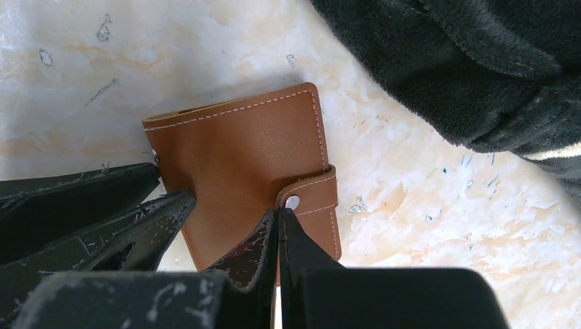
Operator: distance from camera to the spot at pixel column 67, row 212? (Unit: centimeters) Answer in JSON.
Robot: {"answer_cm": 11.3}
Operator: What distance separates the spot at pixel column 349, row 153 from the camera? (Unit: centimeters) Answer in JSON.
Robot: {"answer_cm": 17.6}
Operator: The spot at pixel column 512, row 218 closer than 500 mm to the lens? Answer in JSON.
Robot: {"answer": true}
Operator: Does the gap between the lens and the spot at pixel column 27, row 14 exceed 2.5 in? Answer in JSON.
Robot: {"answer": true}
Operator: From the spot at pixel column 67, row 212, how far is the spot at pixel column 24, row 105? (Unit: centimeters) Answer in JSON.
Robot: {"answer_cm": 5.1}
